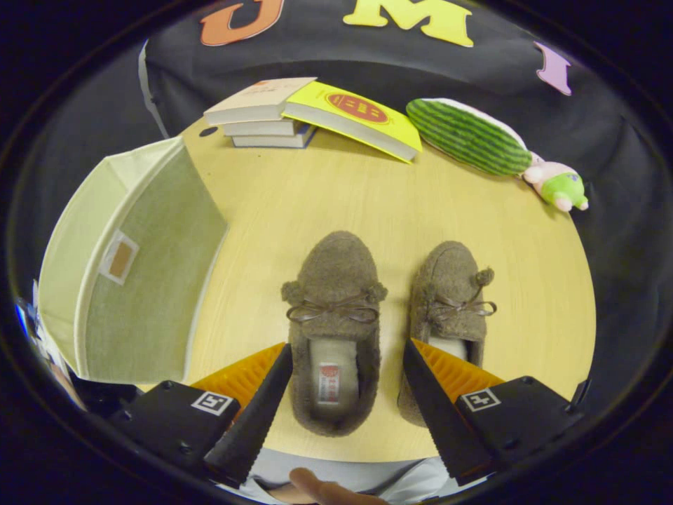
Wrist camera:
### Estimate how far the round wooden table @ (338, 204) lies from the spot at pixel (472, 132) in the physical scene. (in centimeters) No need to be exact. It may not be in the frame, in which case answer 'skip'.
34 cm.

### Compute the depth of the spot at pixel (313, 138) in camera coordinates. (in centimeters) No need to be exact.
46 cm.

